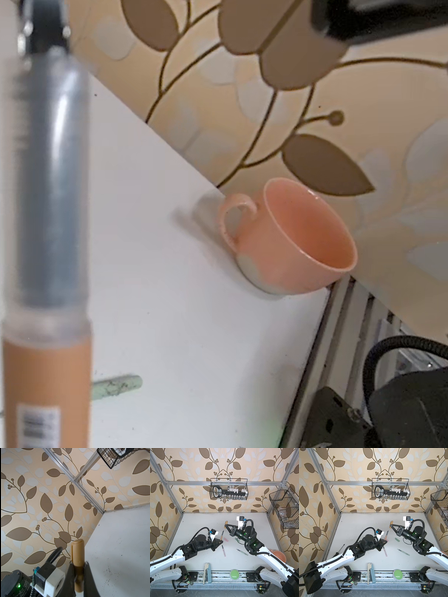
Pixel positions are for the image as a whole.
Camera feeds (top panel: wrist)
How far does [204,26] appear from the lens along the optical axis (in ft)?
2.205

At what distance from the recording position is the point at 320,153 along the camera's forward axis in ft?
2.282

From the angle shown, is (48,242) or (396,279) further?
(396,279)

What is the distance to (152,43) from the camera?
0.695 m

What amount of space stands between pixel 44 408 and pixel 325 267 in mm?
498

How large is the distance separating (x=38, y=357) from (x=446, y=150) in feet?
2.153

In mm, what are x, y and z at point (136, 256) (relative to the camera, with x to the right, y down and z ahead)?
(-87, 30, 495)

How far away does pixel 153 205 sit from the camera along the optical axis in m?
0.565

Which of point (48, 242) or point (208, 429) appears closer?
point (48, 242)

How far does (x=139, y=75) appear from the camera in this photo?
716 millimetres

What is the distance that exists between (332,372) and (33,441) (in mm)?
554

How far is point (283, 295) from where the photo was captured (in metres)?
0.612

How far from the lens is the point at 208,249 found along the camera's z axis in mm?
580

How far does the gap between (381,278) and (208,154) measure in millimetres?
262

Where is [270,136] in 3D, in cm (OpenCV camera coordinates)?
(4.9, -10.3, 70.3)

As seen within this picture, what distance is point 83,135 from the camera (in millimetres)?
57

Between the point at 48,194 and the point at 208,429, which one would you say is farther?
the point at 208,429

